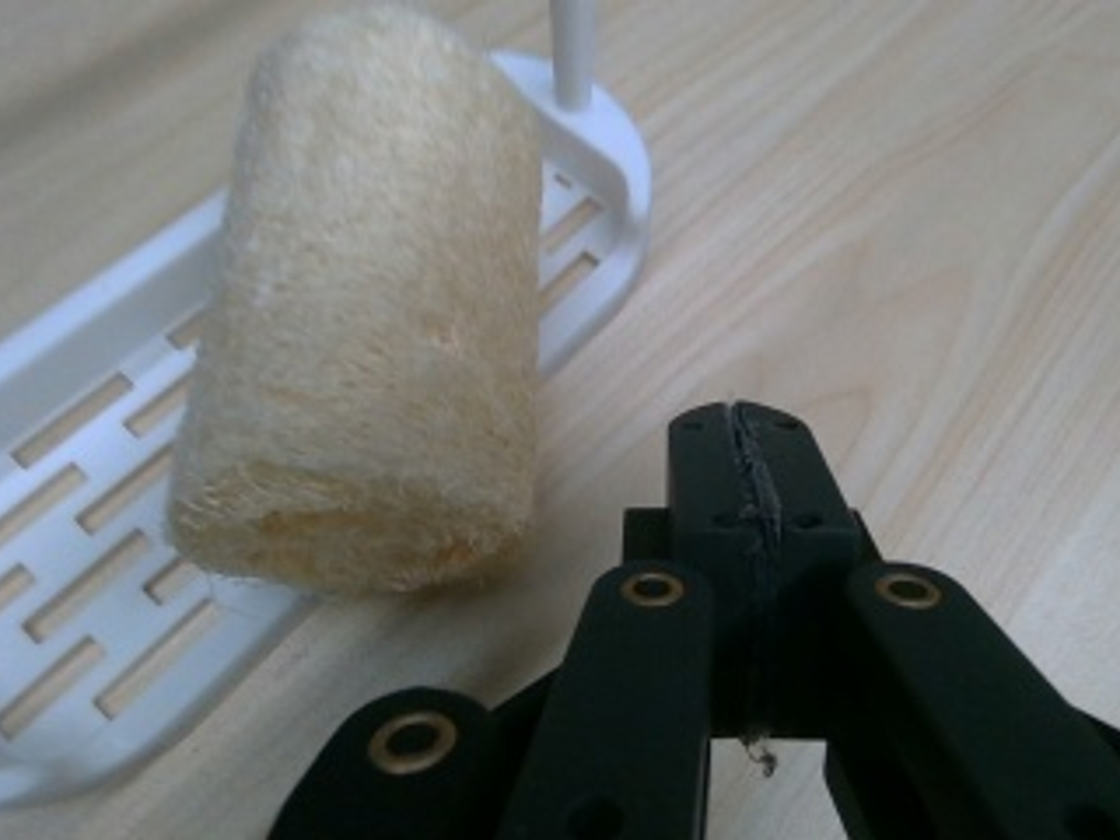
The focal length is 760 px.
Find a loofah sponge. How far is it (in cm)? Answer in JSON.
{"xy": [351, 474], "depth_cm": 9.2}
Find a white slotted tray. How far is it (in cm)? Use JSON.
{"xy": [89, 638], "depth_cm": 12.3}
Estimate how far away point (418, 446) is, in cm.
9.6
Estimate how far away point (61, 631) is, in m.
0.12
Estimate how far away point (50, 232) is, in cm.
15.3
